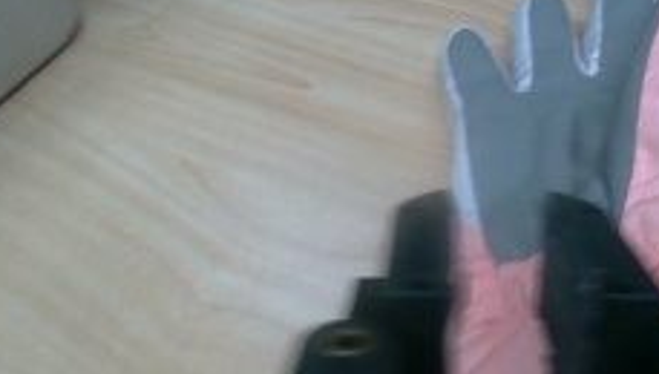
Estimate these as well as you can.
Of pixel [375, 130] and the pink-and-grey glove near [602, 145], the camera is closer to the pink-and-grey glove near [602, 145].
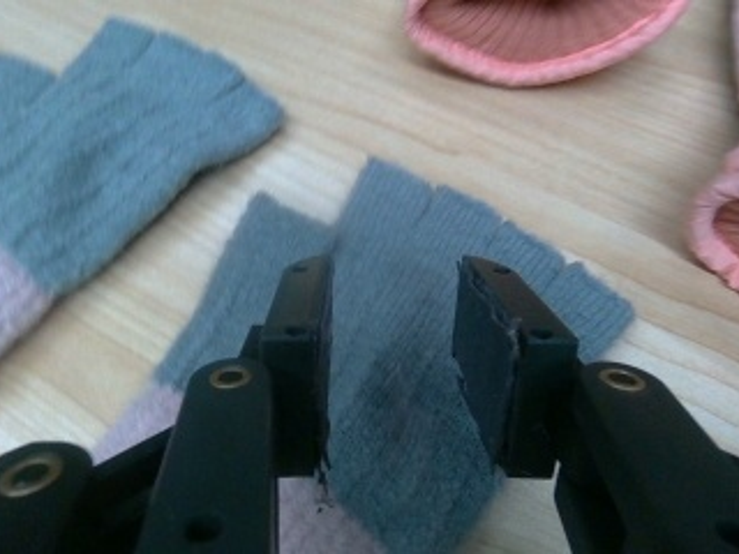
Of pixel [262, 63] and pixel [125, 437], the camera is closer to pixel [125, 437].
